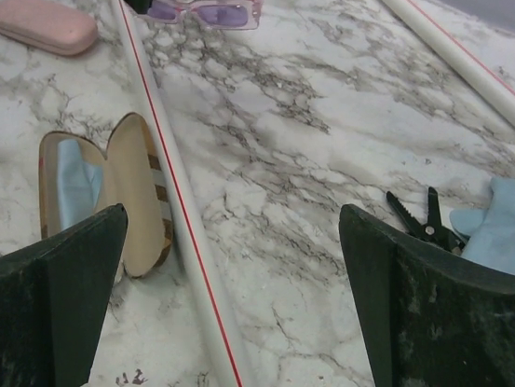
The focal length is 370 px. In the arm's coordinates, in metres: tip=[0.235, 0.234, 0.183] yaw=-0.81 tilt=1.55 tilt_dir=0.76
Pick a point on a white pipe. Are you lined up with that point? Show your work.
White pipe: pixel (224, 342)
Spot straight below the gripper: (235, 319)
Gap right in the picture ≈ -0.007 m
Gap up in the picture ≈ -0.017 m
Picture right, in the arm's axes = (cos(yaw), sin(yaw)) = (cos(-0.81), sin(-0.81)) = (0.689, -0.724)
Picture up, in the arm's axes = (-sin(yaw), cos(yaw)) = (0.724, 0.689)
Move = gap right * picture right + gap up * picture up = -0.007 * (0.689, -0.724) + (-0.017) * (0.724, 0.689) = (-0.017, -0.007) m
Goal = tip + move = (0.235, 0.234) + (-0.017, -0.007) = (0.218, 0.227) m
Length of the move = sqrt((-0.017)^2 + (-0.007)^2) = 0.018 m
Lined up (within 0.02 m)? 0.018 < 0.02, so yes
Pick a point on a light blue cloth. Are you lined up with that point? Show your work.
Light blue cloth: pixel (79, 177)
Spot straight below the gripper: (235, 319)
Gap right in the picture ≈ -0.143 m
Gap up in the picture ≈ 0.122 m
Picture right, in the arm's axes = (cos(yaw), sin(yaw)) = (cos(-0.81), sin(-0.81)) = (0.689, -0.724)
Picture up, in the arm's axes = (-sin(yaw), cos(yaw)) = (0.724, 0.689)
Move = gap right * picture right + gap up * picture up = -0.143 * (0.689, -0.724) + 0.122 * (0.724, 0.689) = (-0.010, 0.188) m
Goal = tip + move = (0.235, 0.234) + (-0.010, 0.188) = (0.225, 0.422) m
Length of the move = sqrt((-0.010)^2 + 0.188^2) = 0.188 m
Lined up (within 0.02 m)? 0.188 >= 0.02, so no
